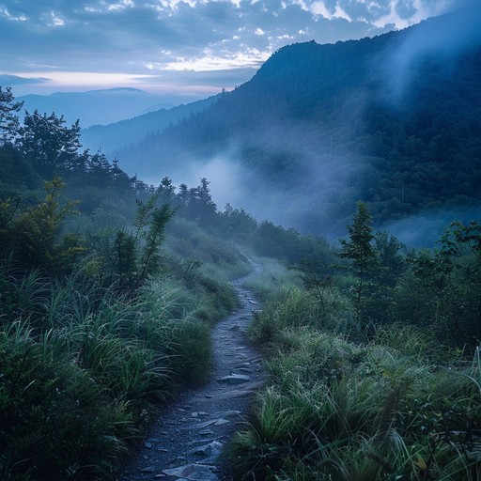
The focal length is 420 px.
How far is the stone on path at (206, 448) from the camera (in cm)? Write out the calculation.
Edges: (190, 454), (221, 442)
Real size: about 29.6 cm
Size in pixels = sqrt((221 - 190)^2 + (454 - 442)^2) = 33 px
Depth = focal length * real size / size in pixels = 420 * 29.6 / 33 = 376.7 cm
